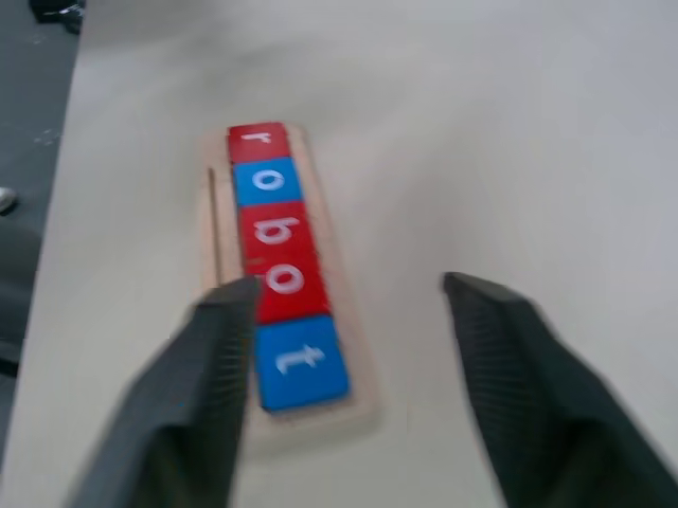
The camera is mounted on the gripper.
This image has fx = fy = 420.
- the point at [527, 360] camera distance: 7 centimetres
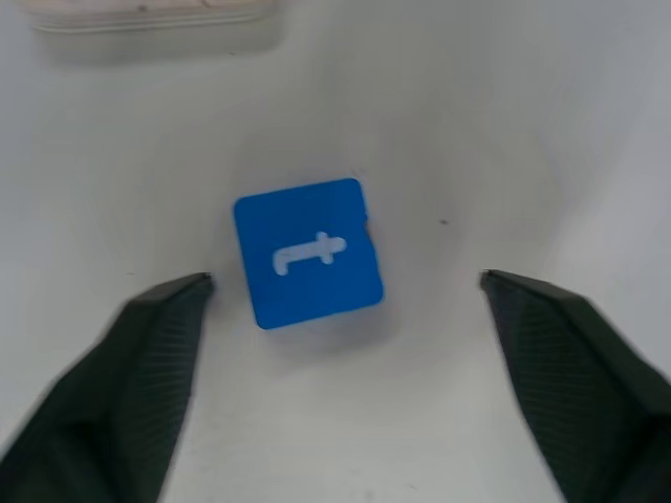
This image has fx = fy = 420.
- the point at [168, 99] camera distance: 10 centimetres
